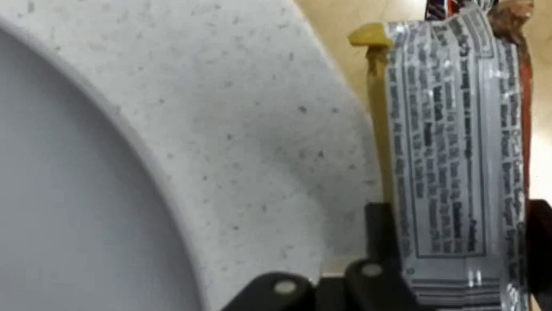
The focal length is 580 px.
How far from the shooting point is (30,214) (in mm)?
216

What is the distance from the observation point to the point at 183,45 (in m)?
0.203

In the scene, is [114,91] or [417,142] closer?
[417,142]

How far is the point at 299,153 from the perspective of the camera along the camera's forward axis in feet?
0.666

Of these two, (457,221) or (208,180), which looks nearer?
(457,221)

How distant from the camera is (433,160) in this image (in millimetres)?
149

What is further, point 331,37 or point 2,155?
point 331,37

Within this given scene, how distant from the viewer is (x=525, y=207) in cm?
14.7

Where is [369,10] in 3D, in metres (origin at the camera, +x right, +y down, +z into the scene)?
(0.055, -0.085, 0.341)

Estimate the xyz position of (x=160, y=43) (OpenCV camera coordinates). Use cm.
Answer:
(-3.8, -3.7, 20.4)

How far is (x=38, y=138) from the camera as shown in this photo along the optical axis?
21.1 cm

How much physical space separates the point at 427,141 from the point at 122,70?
0.363ft

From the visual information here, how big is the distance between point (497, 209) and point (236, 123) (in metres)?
0.095

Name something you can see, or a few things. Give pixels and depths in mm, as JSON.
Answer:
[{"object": "bar", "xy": [454, 135], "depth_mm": 147}]

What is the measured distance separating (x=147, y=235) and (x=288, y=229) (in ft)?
0.159

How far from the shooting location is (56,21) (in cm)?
20.8

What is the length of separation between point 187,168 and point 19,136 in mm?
57

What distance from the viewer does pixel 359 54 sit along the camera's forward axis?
0.345 meters
